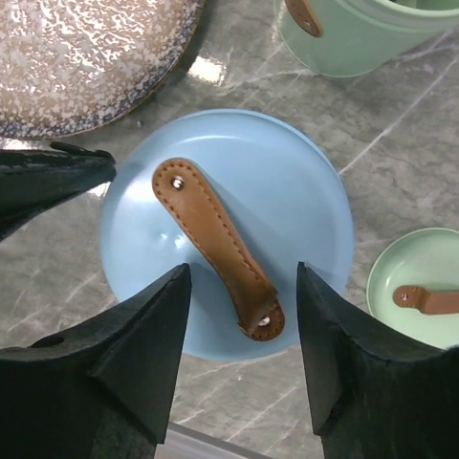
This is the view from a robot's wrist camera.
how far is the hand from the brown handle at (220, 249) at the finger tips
1.7 cm
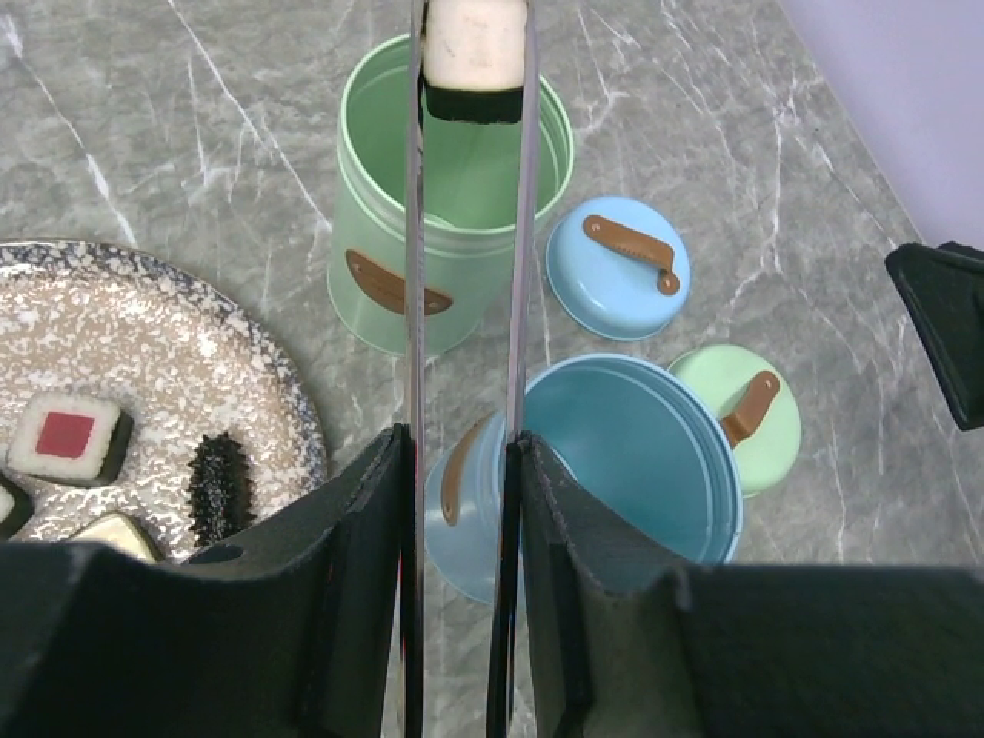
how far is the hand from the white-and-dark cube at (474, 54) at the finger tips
8.8 cm
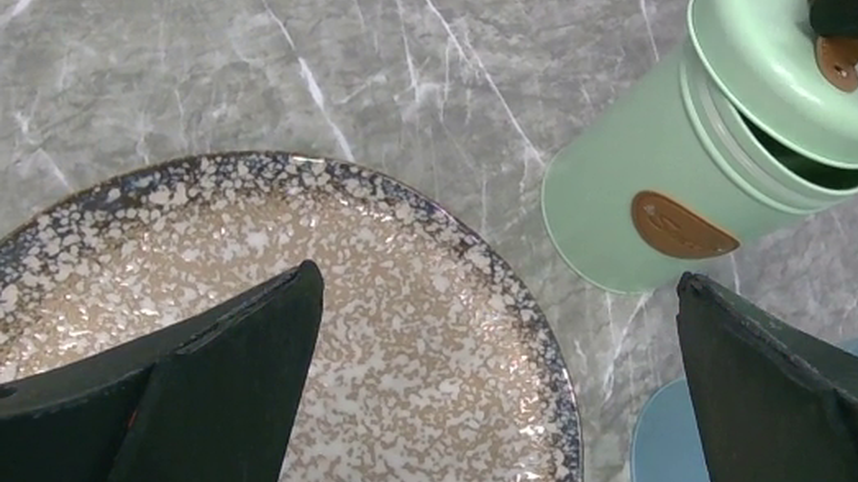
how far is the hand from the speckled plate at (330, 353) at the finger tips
17.5 cm
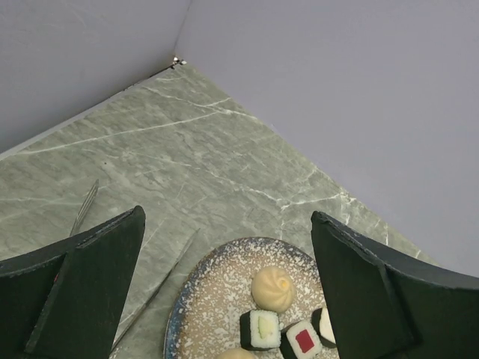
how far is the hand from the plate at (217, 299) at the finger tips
24.2 cm
